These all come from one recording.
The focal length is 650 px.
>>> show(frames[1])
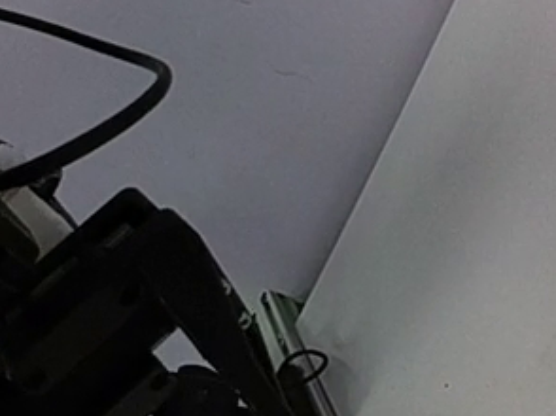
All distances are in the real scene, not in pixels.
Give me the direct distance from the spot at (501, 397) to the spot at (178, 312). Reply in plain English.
The distance is about 27.0 centimeters.
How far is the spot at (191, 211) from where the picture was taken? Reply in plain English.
Its depth is about 64.0 centimeters.
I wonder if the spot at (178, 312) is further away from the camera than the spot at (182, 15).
no
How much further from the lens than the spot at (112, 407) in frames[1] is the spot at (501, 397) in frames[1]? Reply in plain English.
By about 16.4 centimeters.
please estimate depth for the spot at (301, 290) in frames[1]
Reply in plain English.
Estimated at 69.7 centimeters.
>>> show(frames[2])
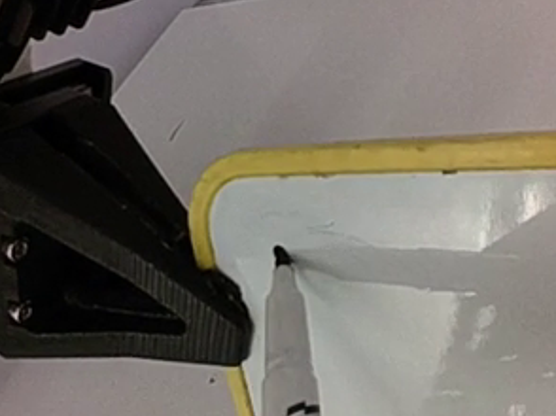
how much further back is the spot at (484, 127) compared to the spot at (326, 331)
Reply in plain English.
Around 22.9 centimeters, I think.
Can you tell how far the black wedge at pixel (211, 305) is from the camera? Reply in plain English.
Roughly 15.2 centimeters.
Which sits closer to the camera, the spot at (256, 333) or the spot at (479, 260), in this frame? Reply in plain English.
The spot at (479, 260) is the nearer one.
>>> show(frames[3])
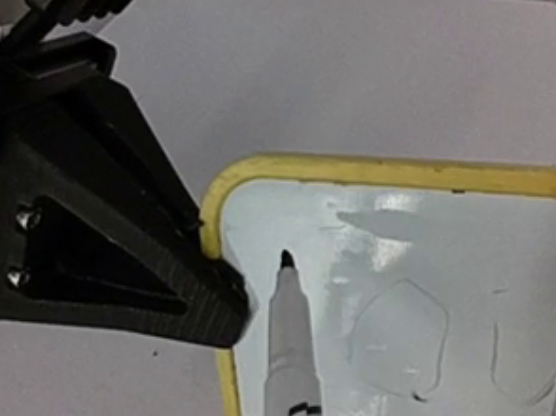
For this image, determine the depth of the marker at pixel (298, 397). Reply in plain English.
Looks like 11.0 centimeters.
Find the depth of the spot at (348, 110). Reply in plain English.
Somewhere near 46.7 centimeters.
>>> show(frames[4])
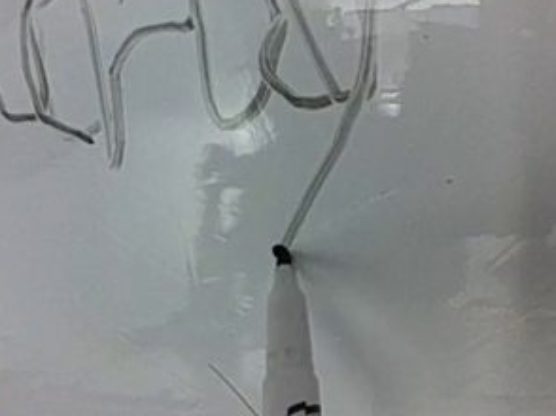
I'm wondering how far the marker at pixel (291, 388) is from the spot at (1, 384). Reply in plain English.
That's roughly 14.0 centimeters.
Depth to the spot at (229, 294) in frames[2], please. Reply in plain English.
15.4 centimeters.
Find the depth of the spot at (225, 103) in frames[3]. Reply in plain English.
Approximately 52.3 centimeters.
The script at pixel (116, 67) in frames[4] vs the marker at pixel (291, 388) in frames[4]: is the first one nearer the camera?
no
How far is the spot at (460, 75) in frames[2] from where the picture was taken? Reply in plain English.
The depth is 41.8 centimeters.
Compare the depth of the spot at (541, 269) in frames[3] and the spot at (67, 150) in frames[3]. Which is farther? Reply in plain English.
The spot at (67, 150) in frames[3] is more distant.
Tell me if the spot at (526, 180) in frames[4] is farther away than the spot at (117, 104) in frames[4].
no
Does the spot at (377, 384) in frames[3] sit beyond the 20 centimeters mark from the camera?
no
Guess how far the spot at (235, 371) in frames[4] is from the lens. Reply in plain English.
I'd say 16.6 centimeters.
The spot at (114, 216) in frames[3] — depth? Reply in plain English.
16.0 centimeters.
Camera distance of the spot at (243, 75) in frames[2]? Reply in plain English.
It's 56.4 centimeters away.
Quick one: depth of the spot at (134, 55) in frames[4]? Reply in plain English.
Estimated at 13.4 centimeters.
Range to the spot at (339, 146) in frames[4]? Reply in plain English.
12.8 centimeters.
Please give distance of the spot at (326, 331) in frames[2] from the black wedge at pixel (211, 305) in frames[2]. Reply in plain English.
I'd say 2.8 centimeters.
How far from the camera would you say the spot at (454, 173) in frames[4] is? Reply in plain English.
It's about 12.2 centimeters away.
